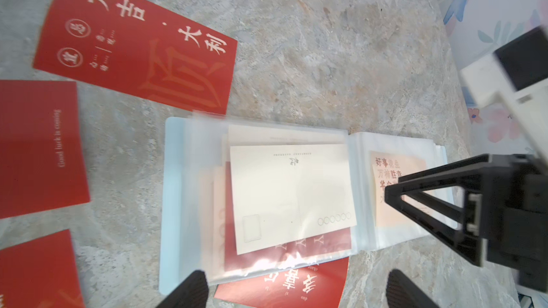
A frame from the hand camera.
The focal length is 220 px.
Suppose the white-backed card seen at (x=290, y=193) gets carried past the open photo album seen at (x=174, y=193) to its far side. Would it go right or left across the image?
Left.
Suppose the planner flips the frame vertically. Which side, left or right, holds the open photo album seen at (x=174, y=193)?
Left.
